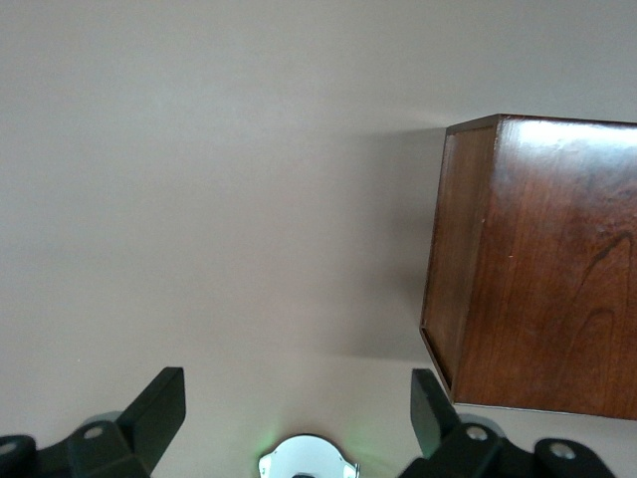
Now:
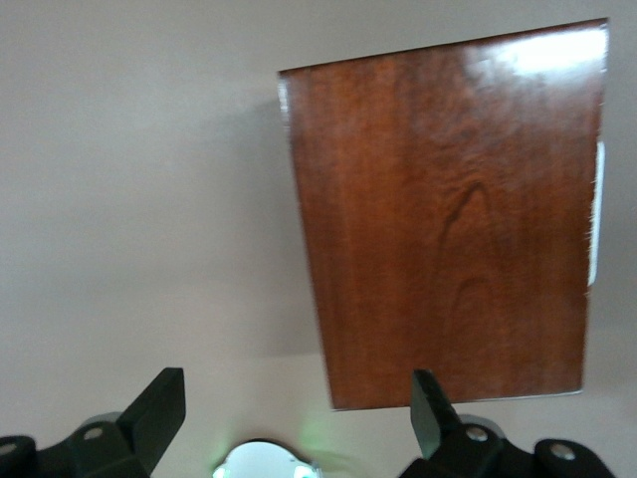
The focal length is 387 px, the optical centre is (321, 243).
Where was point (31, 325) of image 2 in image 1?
[118, 284]
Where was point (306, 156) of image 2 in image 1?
[501, 183]
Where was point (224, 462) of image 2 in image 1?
[272, 452]
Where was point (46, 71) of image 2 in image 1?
[219, 58]
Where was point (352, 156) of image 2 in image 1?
[537, 191]
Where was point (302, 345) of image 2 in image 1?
[377, 349]
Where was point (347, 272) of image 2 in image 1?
[504, 284]
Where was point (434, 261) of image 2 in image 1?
[576, 288]
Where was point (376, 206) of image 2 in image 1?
[544, 235]
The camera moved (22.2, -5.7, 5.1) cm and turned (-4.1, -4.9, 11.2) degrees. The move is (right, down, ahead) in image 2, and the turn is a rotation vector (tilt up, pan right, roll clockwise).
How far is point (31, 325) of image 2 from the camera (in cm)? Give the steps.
In image 1: (118, 284)
Lens distortion: small
Corrected for the turn = (118, 284) rotated by (4.1, 4.9, -11.2) degrees = (168, 289)
Parallax in x = 168 − 31 = 137 px
Pixels from centre = 168 − 321 = -153 px
Depth = (focal length × move right − pixels from centre × move ahead) ÷ parallax = (387 × 22.2 − (-153) × 5.1) ÷ 137 = (8591.4 − (-780.3)) ÷ 137 = 9371.7 ÷ 137 = 68.4 cm
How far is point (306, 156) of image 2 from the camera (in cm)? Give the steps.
In image 1: (501, 183)
Lens distortion: small
Corrected for the turn = (501, 183) rotated by (4.1, 4.9, -11.2) degrees = (527, 112)
Parallax in x = 527 − 306 = 221 px
Pixels from centre = 527 − 321 = 206 px
Depth = (focal length × move right − pixels from centre × move ahead) ÷ parallax = (387 × 22.2 − 206 × 5.1) ÷ 221 = (8591.4 − 1050.6) ÷ 221 = 7540.8 ÷ 221 = 34.1 cm
